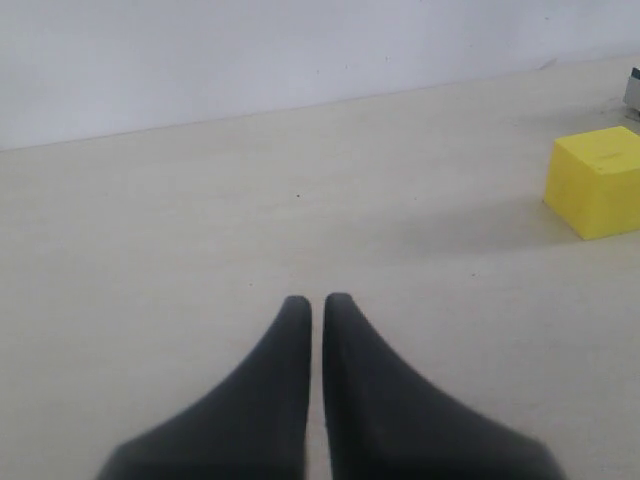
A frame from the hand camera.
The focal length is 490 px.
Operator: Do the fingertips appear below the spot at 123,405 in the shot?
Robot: no
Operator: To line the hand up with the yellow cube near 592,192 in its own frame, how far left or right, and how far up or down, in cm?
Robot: right: 19.9 cm, then down: 3.8 cm
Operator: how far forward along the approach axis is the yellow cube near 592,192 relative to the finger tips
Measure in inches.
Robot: about 9.7 in
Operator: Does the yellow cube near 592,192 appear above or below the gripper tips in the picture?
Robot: above
